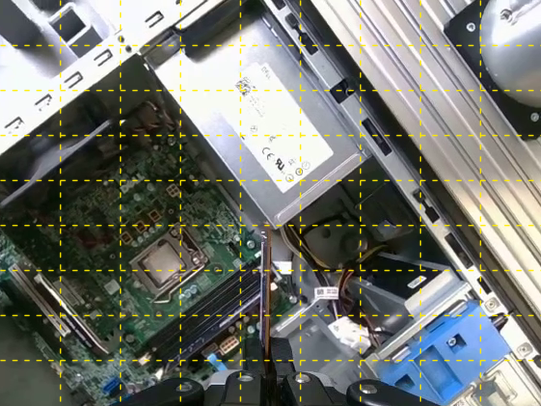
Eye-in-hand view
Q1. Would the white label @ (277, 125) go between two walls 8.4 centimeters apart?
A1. Yes.

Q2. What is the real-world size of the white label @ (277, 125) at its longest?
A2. Approximately 7.9 centimeters.

